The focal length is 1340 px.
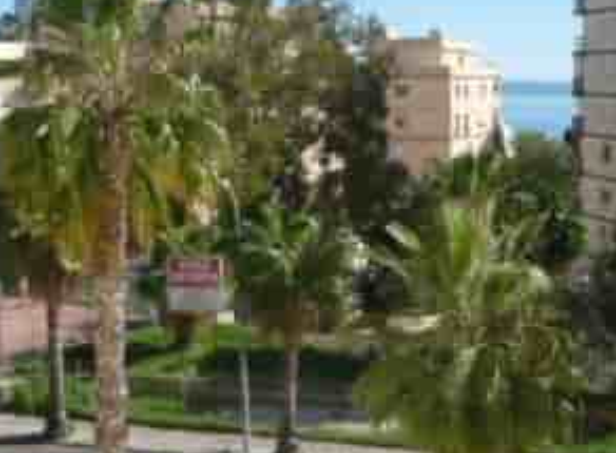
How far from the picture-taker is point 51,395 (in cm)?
2795

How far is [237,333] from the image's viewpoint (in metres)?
37.2

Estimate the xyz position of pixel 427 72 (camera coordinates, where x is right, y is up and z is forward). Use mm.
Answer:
(5862, 7562, 65807)

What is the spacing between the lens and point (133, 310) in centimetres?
4226

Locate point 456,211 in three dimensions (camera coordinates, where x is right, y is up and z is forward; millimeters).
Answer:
(1629, 161, 14644)

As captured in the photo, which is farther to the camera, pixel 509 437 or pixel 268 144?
pixel 268 144

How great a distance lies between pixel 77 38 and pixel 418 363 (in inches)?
212

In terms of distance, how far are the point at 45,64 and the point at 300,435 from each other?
15.3 m

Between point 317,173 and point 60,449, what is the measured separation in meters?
20.1

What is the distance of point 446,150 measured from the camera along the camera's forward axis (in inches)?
2631

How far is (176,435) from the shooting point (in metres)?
29.1

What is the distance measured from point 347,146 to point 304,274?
16.2 meters

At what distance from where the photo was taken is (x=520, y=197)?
32797 mm

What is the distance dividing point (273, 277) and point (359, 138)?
16520 mm

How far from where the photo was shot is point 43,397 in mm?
30677

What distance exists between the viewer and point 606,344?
2969cm

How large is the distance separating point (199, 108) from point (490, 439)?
516 cm

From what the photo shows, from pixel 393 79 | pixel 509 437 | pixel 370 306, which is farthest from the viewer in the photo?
pixel 393 79

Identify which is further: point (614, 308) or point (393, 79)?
point (393, 79)

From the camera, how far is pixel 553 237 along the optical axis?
35054 millimetres

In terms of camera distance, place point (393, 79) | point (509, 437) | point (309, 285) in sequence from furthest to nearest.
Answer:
point (393, 79) → point (309, 285) → point (509, 437)

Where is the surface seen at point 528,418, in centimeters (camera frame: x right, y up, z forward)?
(238, -207, 1442)

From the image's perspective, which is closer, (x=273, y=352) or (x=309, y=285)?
(x=309, y=285)
